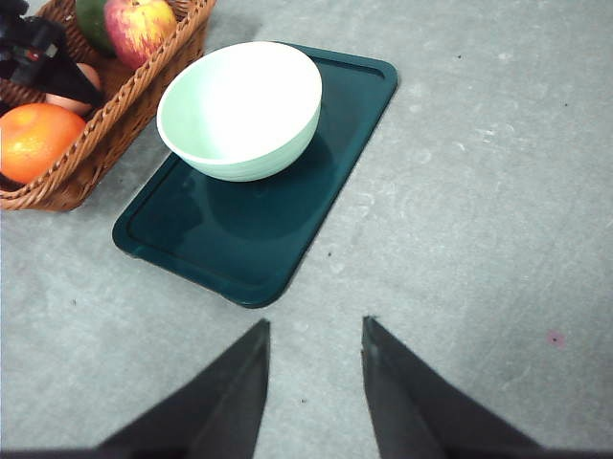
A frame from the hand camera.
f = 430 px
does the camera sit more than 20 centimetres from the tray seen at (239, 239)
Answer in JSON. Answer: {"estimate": true}
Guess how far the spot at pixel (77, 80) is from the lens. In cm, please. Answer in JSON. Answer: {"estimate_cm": 38.8}
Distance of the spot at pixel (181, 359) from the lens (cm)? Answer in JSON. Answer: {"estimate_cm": 30.5}
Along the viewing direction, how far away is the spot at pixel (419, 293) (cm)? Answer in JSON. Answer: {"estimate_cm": 30.3}
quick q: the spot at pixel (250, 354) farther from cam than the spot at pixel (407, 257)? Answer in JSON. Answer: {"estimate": false}
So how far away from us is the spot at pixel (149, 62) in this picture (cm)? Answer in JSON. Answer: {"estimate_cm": 38.4}
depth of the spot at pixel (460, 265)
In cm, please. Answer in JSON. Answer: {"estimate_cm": 30.8}
